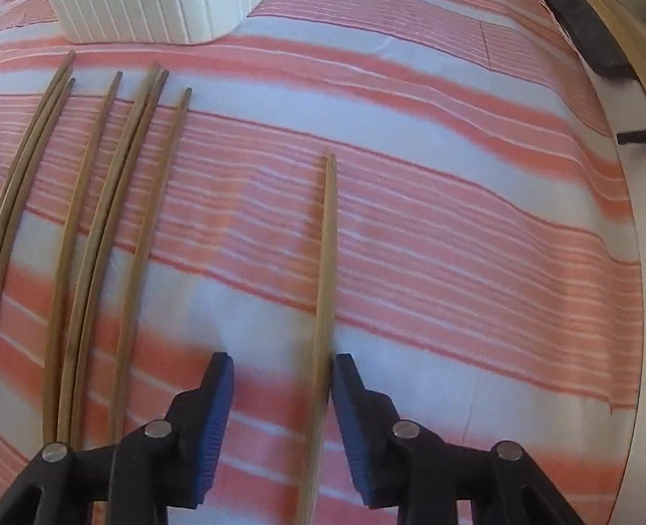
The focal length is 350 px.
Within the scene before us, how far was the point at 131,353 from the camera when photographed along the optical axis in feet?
0.39

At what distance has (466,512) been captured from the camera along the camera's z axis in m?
0.10

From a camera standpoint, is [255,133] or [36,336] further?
[255,133]

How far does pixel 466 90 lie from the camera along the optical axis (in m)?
0.18

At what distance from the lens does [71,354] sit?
0.11 m

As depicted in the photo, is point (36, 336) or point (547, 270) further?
point (547, 270)

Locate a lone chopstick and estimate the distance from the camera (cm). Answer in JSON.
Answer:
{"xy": [323, 273], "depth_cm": 13.8}

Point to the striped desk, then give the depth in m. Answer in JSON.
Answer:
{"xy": [458, 114], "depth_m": 0.176}

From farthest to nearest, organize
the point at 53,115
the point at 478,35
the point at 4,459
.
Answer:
the point at 478,35
the point at 53,115
the point at 4,459

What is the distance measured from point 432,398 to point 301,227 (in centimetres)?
8.6

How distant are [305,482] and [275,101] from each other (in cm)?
17.5

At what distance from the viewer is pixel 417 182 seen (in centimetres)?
15.7

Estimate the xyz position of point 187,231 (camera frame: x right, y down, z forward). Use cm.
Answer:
(-5.6, -1.3, 13.9)

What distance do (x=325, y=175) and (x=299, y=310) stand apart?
0.06 metres

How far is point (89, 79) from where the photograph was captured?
17.1 cm

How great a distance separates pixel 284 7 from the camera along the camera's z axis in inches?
8.19

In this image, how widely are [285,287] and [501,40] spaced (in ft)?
0.85

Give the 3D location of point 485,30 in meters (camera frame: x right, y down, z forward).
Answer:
(0.138, -0.187, 0.219)

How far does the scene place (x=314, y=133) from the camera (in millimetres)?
163
